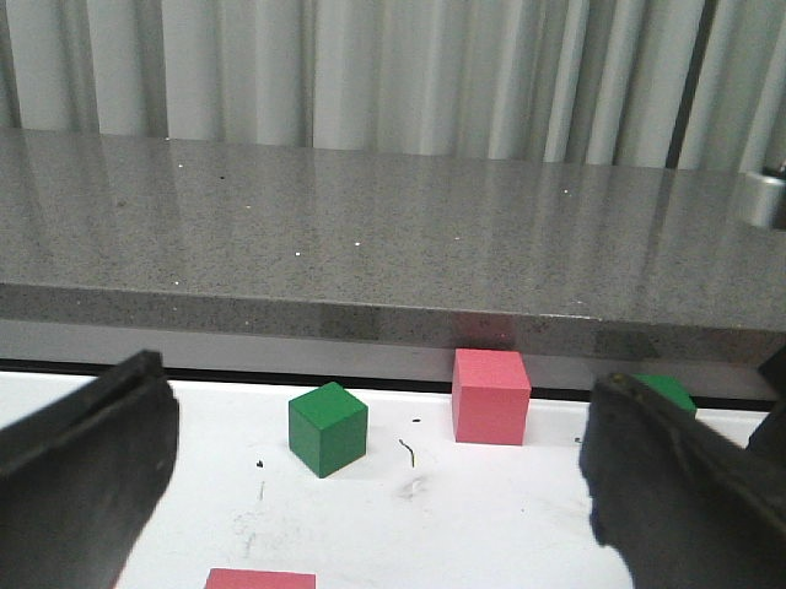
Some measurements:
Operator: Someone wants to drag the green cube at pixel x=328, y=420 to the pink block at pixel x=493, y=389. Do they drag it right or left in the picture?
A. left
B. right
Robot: B
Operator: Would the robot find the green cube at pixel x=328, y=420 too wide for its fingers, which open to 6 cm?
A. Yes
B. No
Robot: A
